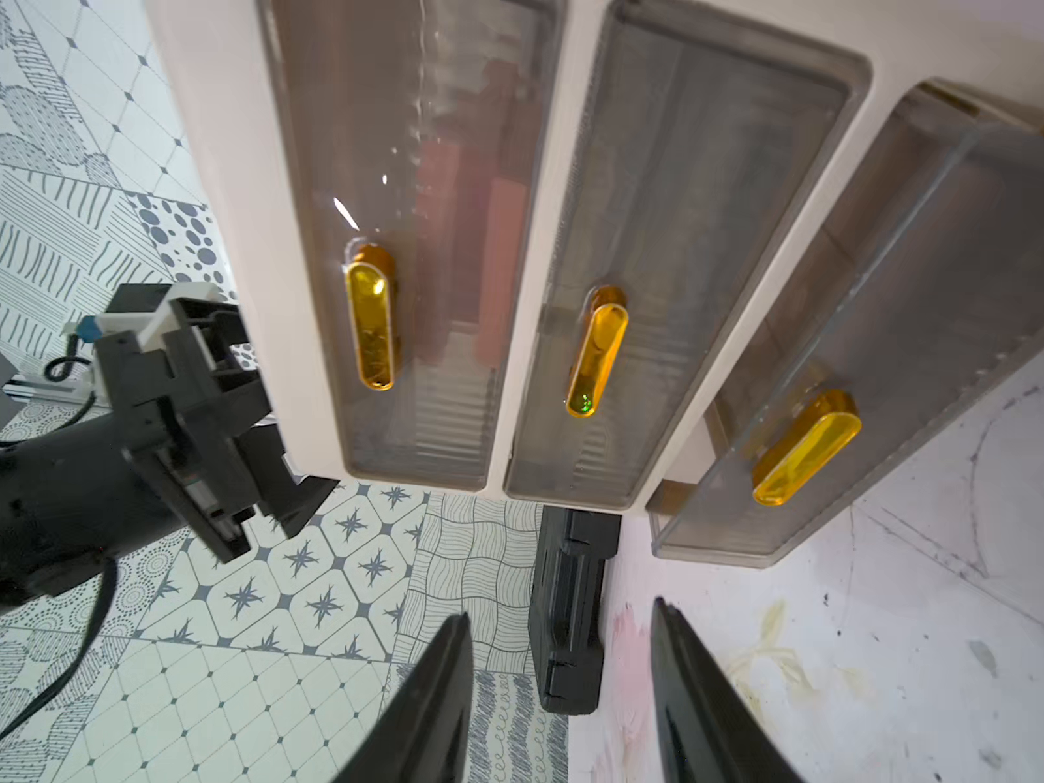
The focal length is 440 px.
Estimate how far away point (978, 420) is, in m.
0.150
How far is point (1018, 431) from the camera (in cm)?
13.8
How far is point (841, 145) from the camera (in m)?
0.104
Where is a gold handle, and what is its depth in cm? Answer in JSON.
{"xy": [825, 428], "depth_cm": 13.7}
